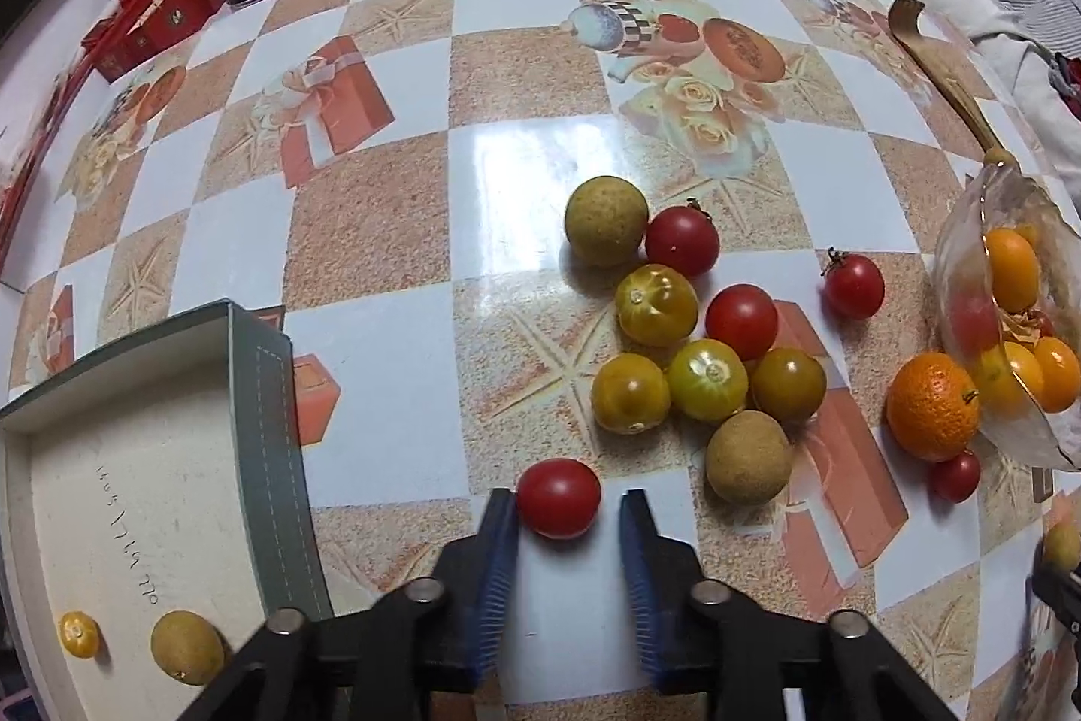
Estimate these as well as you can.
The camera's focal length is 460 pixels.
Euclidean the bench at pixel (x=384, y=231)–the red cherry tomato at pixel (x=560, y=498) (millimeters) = 108
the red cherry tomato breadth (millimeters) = 22
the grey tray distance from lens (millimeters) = 109
